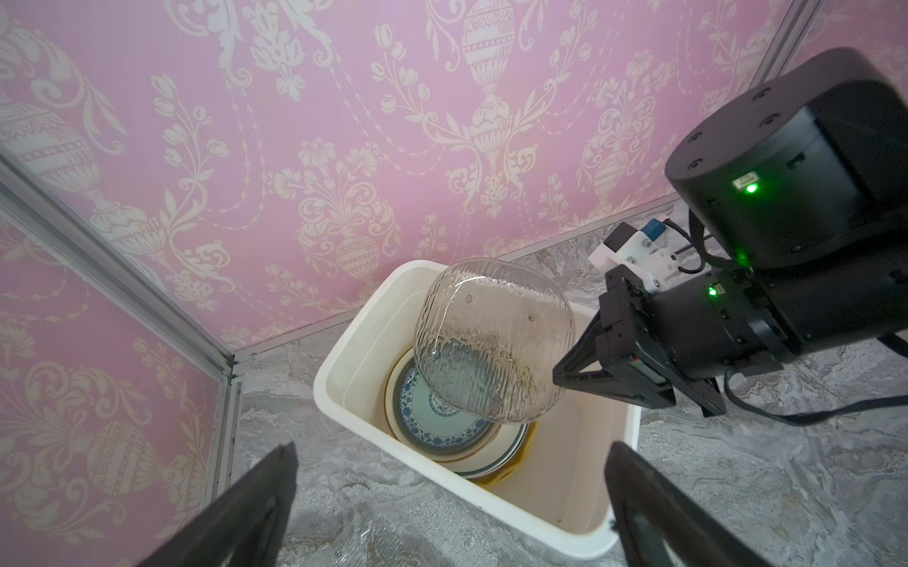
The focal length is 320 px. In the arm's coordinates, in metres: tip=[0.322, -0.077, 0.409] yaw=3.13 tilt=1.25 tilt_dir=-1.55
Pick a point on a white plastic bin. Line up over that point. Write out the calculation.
White plastic bin: pixel (550, 499)
Where the gripper would land: below the image
Offset right in the image ≈ 0.093 m
Offset up in the image ≈ 0.069 m
Image right, in the arm's axes = (cos(yaw), sin(yaw)) = (cos(3.13), sin(3.13)) = (-1.000, 0.012)
Image up, in the arm's axes = (-sin(yaw), cos(yaw)) = (-0.012, -1.000)
Move = offset right × image right + offset up × image up = 0.093 × (-1.000, 0.012) + 0.069 × (-0.012, -1.000) = (-0.094, -0.068) m
Goal = tip + move = (0.322, -0.077) + (-0.094, -0.068) = (0.228, -0.145) m
Distance to move = √((-0.094)² + (-0.068)²) = 0.116 m
Lined up before the move (within 0.02 m)? 0.116 ≥ 0.02, so no
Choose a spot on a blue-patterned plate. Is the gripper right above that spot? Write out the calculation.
Blue-patterned plate: pixel (440, 428)
Where the gripper would land: below the image
Offset right in the image ≈ -0.045 m
Offset up in the image ≈ 0.139 m
Image right, in the arm's axes = (cos(yaw), sin(yaw)) = (cos(3.13), sin(3.13)) = (-1.000, 0.012)
Image up, in the arm's axes = (-sin(yaw), cos(yaw)) = (-0.012, -1.000)
Move = offset right × image right + offset up × image up = -0.045 × (-1.000, 0.012) + 0.139 × (-0.012, -1.000) = (0.043, -0.140) m
Goal = tip + move = (0.322, -0.077) + (0.043, -0.140) = (0.365, -0.217) m
Distance to move = √(0.043² + (-0.140)²) = 0.146 m
Lined up (within 0.02 m)? 0.146 ≥ 0.02, so no
